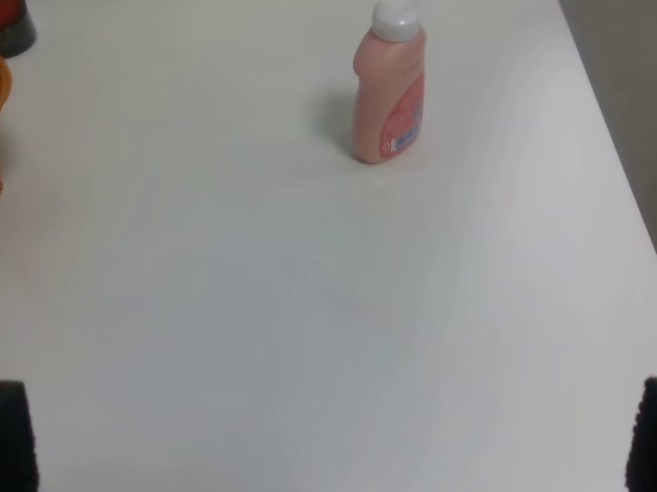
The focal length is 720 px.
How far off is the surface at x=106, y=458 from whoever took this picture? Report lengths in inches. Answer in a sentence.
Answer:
I'd estimate 14.4in.
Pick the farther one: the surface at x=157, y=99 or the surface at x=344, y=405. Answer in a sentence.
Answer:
It would be the surface at x=157, y=99.
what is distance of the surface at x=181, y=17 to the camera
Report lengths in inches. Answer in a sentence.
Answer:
The camera is 23.8in from the surface at x=181, y=17.
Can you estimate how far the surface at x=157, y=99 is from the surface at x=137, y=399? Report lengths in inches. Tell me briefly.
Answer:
9.9in or so.
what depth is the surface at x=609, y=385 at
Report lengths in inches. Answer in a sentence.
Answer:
I'd say 15.2in.
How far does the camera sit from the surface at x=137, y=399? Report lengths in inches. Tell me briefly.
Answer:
Looks like 15.1in.
